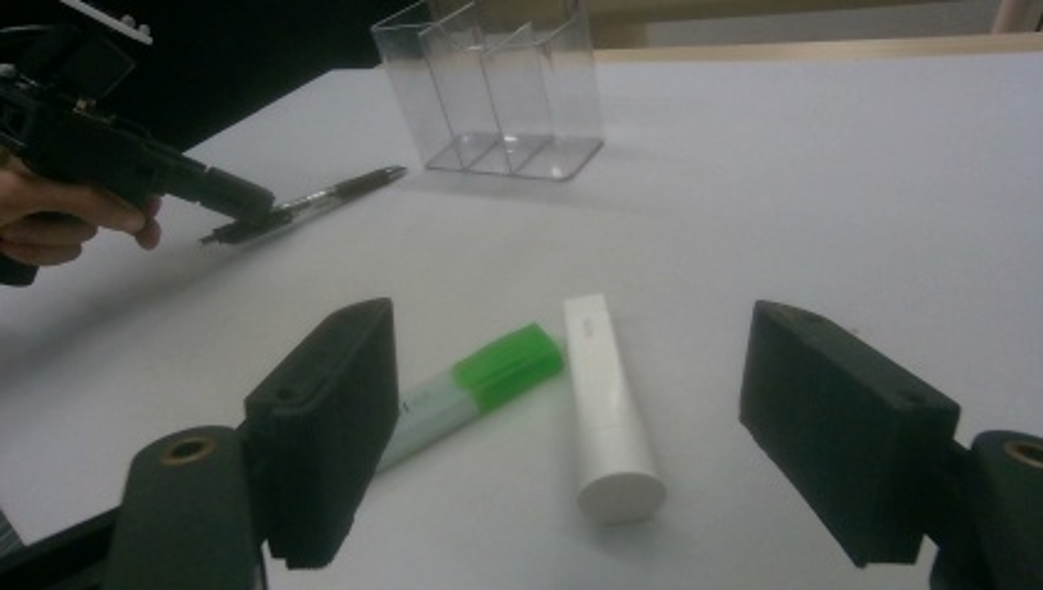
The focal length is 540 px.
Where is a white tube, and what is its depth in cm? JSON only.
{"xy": [621, 485], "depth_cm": 15.5}
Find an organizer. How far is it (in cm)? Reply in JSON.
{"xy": [493, 89], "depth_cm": 32.0}
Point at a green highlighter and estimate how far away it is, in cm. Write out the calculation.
Location: (515, 362)
Endpoints: (447, 373), (474, 419)
Size in pixels = √((474 - 447)² + (419 - 373)²) = 53 px
Actual size ≈ 2.1 cm
Depth = focal length · actual size / size in pixels = 540 · 2.1 / 53 = 21.4 cm
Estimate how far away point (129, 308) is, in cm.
34.2
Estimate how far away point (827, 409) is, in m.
0.08
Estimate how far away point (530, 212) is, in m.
0.32
